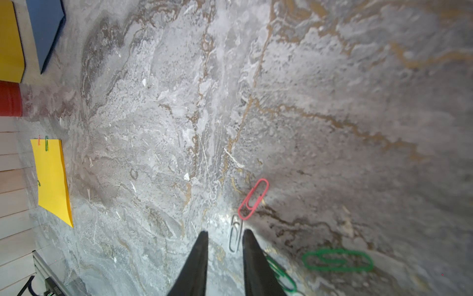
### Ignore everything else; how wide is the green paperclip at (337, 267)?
Roughly 1.1 centimetres.

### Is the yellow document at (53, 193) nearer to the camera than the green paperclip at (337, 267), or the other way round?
Closer: the green paperclip

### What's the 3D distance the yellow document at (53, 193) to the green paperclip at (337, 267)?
I'd say 48.8 centimetres.

